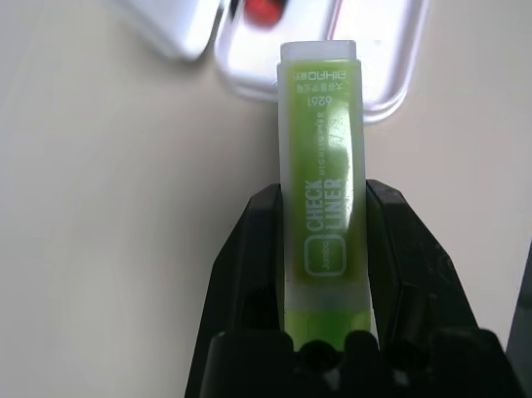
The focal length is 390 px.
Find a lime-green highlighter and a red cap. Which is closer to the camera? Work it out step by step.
Lime-green highlighter: at (320, 104), depth: about 11.0 cm
Red cap: at (262, 9), depth: about 16.9 cm
Comparison: 11.0 < 16.9
Closer to the camera: lime-green highlighter
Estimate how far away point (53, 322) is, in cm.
16.5
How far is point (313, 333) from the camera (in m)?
0.109
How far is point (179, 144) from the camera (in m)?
0.172
